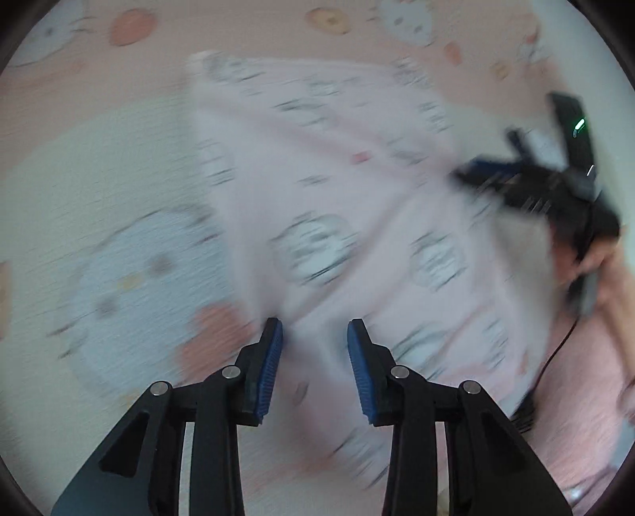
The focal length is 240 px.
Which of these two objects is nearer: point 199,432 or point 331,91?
point 199,432

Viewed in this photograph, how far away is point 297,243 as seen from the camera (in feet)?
0.485

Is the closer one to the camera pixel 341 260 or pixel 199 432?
pixel 199 432

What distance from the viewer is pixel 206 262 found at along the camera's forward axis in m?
0.133

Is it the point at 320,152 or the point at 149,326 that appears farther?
the point at 320,152

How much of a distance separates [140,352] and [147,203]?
0.092m

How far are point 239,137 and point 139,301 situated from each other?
127mm

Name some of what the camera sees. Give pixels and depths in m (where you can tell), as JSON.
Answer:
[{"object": "bed sheet", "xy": [99, 166]}, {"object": "pale garment", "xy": [337, 190], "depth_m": 0.160}]

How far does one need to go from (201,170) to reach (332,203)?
0.090 metres

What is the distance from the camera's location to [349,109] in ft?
0.586

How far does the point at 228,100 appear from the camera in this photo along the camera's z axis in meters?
0.151

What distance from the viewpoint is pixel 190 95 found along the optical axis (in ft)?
0.473

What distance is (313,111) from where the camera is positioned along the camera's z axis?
6.58 inches

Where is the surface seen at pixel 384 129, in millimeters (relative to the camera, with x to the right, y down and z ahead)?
(60, -118, 185)

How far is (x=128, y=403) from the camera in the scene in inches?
3.94

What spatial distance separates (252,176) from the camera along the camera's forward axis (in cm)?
14.7

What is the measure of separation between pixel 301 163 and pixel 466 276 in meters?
0.164

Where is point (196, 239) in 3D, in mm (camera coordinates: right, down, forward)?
(-71, -15, 133)
